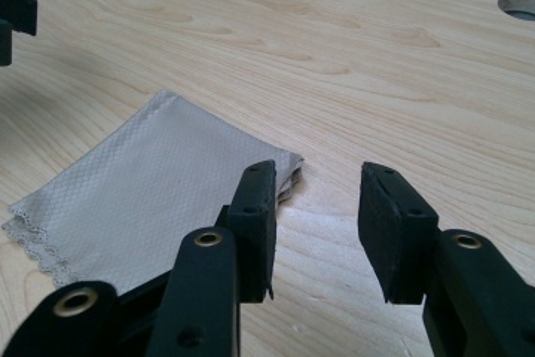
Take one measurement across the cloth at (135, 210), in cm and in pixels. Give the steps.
Real size ≈ 12.7 cm
Edge pixels: (52, 274), (240, 131)
Size in pixels = sqrt((240 - 52)^2 + (274 - 131)^2) = 236 px
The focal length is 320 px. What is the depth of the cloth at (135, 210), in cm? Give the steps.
Depth = focal length * real size / size in pixels = 320 * 12.7 / 236 = 17.2 cm
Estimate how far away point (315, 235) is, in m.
0.17
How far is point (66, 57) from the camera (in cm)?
28.5
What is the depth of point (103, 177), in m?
0.20
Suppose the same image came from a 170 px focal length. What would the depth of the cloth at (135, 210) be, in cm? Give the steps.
Depth = focal length * real size / size in pixels = 170 * 12.7 / 236 = 9.1 cm
